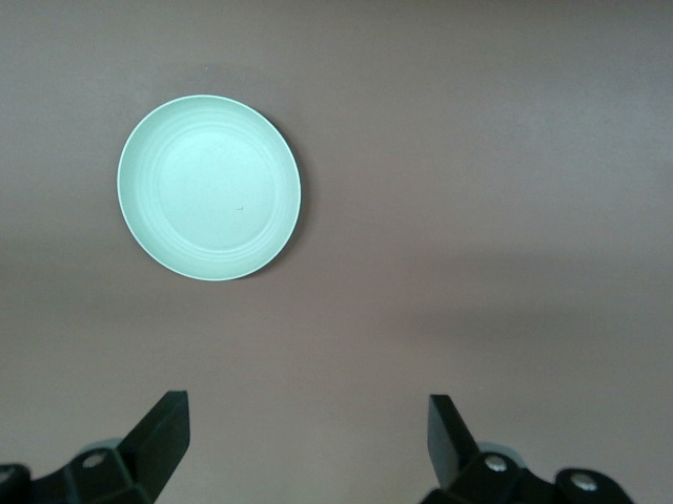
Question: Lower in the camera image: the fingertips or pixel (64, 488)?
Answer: Pixel (64, 488) is lower in the camera image.

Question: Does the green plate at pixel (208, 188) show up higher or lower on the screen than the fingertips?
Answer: The green plate at pixel (208, 188) is higher in the photo.

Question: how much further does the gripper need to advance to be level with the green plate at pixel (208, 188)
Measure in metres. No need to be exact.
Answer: 0.37 m in the pointing direction.

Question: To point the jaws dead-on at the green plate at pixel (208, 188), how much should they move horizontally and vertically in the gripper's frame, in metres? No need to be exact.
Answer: It's 0.15 m to the left and 0.10 m up.

